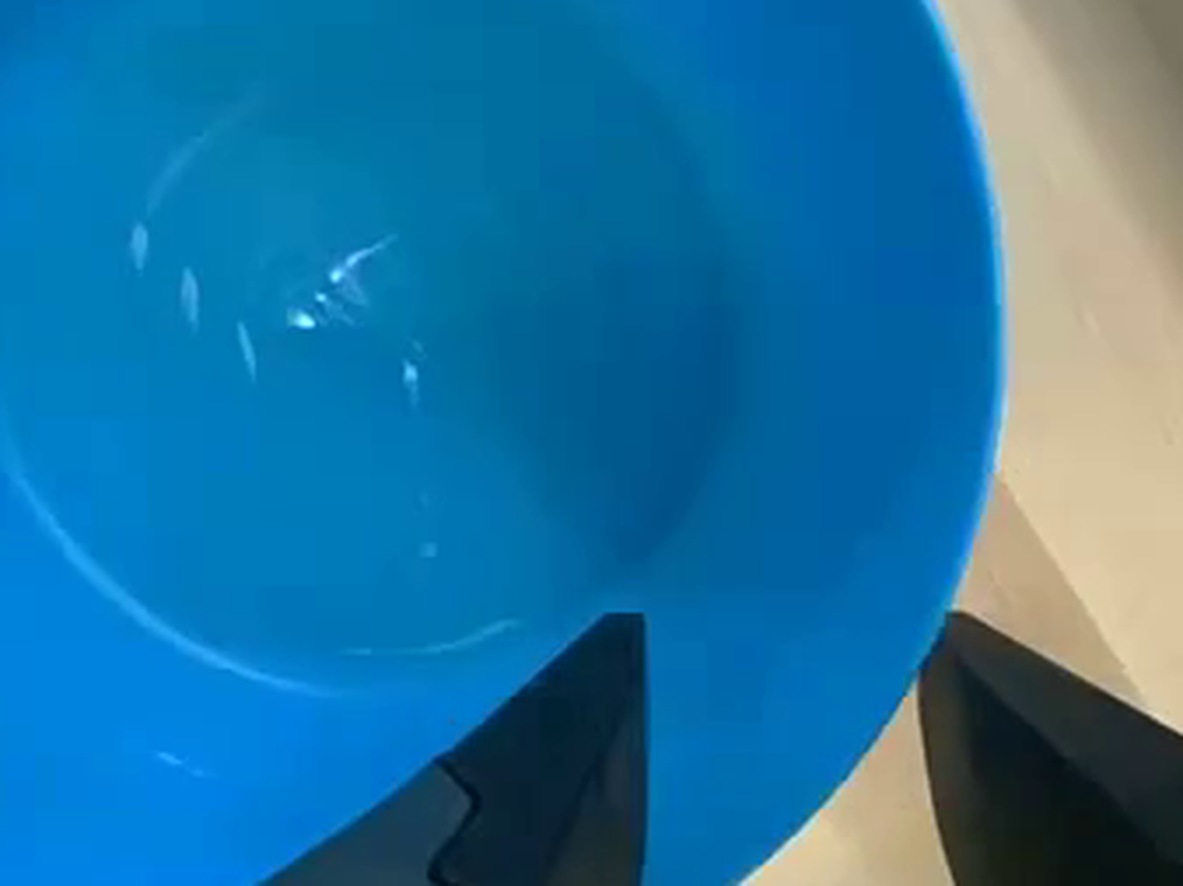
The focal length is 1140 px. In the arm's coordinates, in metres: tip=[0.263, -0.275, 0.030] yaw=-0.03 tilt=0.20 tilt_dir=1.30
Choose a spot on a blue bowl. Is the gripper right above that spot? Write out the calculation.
Blue bowl: pixel (292, 253)
Going straight down, the gripper lands at: (812, 673)
Gap right in the picture ≈ -0.057 m
Gap up in the picture ≈ 0.040 m
Picture right, in the arm's axes = (cos(yaw), sin(yaw)) = (cos(-0.03), sin(-0.03)) = (1.000, -0.030)
Picture up, in the arm's axes = (-sin(yaw), cos(yaw)) = (0.030, 1.000)
Move = gap right × picture right + gap up × picture up = -0.057 × (1.000, -0.030) + 0.040 × (0.030, 1.000) = (-0.056, 0.042) m
Goal = tip + move = (0.263, -0.275) + (-0.056, 0.042) = (0.207, -0.233) m
Length of the move = √((-0.056)² + 0.042²) = 0.070 m
Lined up (within 0.02 m)? 0.070 ≥ 0.02, so no
